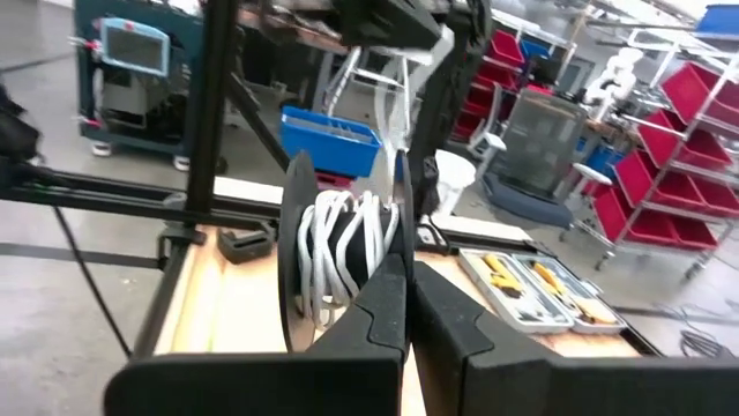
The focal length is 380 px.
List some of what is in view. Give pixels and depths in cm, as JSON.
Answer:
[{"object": "small round reel", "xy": [341, 250], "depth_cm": 11.1}]

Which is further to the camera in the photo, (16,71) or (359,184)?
(16,71)

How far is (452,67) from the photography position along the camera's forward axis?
54.7 cm

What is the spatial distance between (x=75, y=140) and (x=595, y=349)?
9.166ft

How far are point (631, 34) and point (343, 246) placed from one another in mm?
6343

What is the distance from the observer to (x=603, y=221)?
304.3 centimetres

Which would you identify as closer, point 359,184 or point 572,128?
point 359,184

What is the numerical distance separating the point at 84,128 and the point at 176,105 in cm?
59.0

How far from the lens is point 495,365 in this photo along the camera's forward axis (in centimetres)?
4.9

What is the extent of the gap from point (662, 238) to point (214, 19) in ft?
11.665

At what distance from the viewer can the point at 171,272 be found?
0.482 meters

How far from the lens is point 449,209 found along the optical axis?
1984 millimetres

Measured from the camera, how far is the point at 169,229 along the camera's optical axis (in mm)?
548

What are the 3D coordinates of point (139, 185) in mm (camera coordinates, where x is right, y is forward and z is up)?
(-380, 608, 40)

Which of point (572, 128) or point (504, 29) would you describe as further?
point (504, 29)

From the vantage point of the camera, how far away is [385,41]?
27.9cm

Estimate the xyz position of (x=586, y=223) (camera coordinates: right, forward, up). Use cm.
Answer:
(187.5, 324.4, -11.8)

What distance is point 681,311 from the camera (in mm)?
2690
